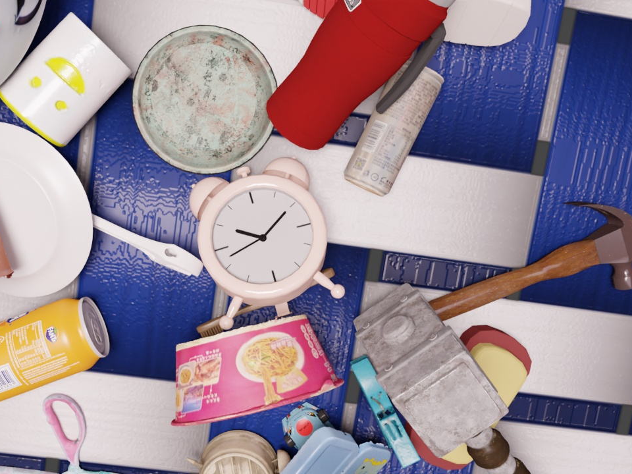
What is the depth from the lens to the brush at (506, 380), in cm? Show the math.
Edge pixels: (508, 334), (427, 462)
Actual span across the line of sight ≈ 17.3 cm
Apparent span = √((508 − 427)² + (462 − 334)²) = 151 px
Focal length ≈ 600 px
Depth = focal length × actual span / apparent span = 600 × 17.3 / 151 = 68.7 cm
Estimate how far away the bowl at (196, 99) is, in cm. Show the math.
Edge pixels: (204, 25), (204, 174)
Actual span across the line of sight ≈ 15.6 cm
Apparent span = 174 − 25 = 149 px
Depth = focal length × actual span / apparent span = 600 × 15.6 / 149 = 62.8 cm
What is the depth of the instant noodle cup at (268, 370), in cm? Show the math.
Edge pixels: (172, 423), (343, 381)
Actual span across the line of sight ≈ 17.9 cm
Apparent span = √((343 − 172)² + (423 − 381)²) = 176 px
Depth = focal length × actual span / apparent span = 600 × 17.9 / 176 = 61.0 cm
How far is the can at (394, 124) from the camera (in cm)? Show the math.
Edge pixels: (426, 67), (365, 189)
Actual span across the line of sight ≈ 14.5 cm
Apparent span = √((426 − 365)² + (189 − 67)²) = 136 px
Depth = focal length × actual span / apparent span = 600 × 14.5 / 136 = 64.0 cm
